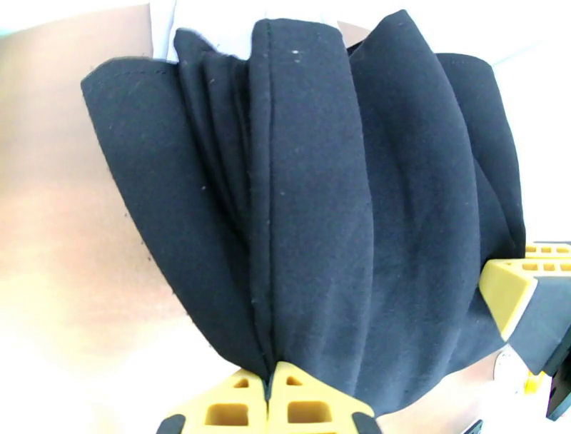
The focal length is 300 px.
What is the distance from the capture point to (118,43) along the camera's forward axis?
23.6cm

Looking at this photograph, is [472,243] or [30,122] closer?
[472,243]

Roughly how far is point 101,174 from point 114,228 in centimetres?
4.9

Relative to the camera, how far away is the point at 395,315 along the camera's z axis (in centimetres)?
11.6

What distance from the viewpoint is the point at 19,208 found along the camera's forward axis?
0.630 ft

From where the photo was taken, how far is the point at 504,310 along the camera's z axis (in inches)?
4.07

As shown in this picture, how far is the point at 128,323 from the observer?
8.61 inches

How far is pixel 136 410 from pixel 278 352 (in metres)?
0.221

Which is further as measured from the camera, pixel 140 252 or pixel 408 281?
pixel 140 252

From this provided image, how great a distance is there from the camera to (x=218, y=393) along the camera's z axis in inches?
2.49

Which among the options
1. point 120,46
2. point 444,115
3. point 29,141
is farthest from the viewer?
point 120,46

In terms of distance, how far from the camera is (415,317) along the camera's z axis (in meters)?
0.116

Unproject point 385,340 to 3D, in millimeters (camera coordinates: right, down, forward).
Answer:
(49, 50, 116)

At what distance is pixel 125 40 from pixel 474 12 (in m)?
0.547

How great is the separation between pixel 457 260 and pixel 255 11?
0.314 metres

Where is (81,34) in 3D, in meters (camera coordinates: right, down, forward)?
(-0.210, -0.209, 0.220)

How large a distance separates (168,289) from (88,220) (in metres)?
0.091

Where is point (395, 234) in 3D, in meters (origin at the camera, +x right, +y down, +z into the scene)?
(0.050, 0.004, 0.115)

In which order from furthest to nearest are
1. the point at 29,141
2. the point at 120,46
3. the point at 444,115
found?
the point at 120,46, the point at 29,141, the point at 444,115

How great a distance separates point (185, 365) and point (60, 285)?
0.424ft

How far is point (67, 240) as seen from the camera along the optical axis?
0.208m

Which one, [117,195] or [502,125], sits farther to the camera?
[117,195]

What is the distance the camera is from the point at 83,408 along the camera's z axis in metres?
0.189
